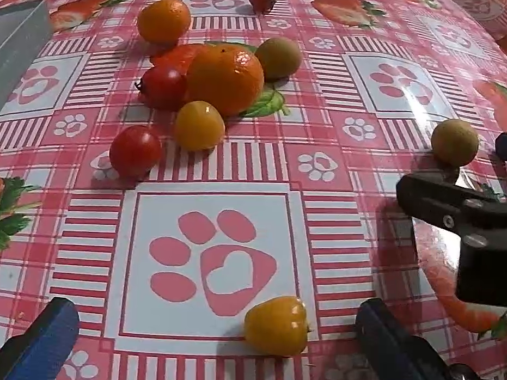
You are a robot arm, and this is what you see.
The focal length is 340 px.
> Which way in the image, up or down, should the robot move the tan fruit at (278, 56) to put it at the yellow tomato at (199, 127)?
down
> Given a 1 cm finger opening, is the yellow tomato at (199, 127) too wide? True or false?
true
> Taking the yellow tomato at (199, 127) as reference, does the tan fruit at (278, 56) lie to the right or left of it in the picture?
right
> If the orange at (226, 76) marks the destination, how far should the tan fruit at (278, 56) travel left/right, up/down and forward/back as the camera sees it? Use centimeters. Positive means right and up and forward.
[-3.0, -2.4, -2.6]
